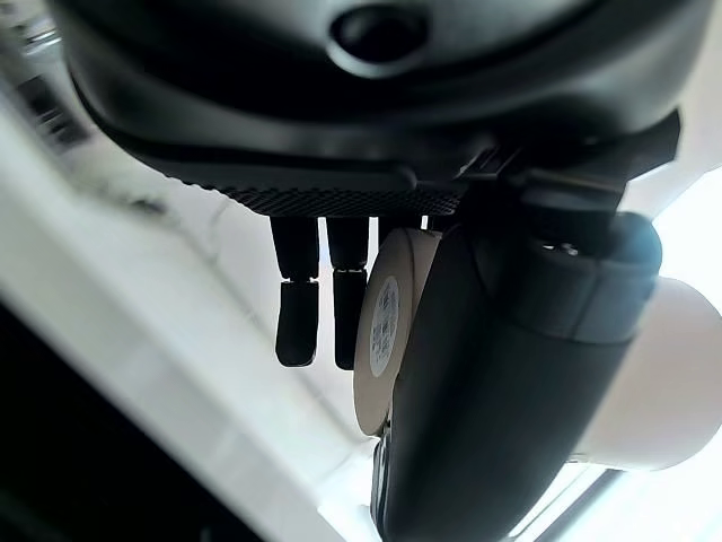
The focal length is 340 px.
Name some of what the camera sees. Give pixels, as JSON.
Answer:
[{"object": "cup", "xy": [397, 322]}]

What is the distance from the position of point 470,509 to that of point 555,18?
7.8 centimetres

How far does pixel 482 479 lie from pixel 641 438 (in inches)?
3.57

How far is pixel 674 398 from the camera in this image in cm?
11.8

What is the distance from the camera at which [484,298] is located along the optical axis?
52mm

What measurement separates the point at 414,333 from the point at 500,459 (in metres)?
0.028

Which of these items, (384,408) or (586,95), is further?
(384,408)

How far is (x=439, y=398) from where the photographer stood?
6.2cm

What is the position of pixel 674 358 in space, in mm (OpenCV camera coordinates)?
(103, 25, 119)

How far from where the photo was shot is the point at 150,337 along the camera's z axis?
0.580ft

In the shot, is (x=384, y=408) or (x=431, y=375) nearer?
(x=431, y=375)

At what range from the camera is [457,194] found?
74mm

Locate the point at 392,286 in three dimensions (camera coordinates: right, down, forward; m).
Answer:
(0.005, 0.000, 0.116)

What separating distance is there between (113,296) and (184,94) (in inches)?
6.44

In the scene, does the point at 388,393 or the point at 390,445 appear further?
the point at 388,393

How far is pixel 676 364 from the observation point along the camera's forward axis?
119 millimetres

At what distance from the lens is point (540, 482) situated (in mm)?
63

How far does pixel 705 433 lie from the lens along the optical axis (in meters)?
0.118
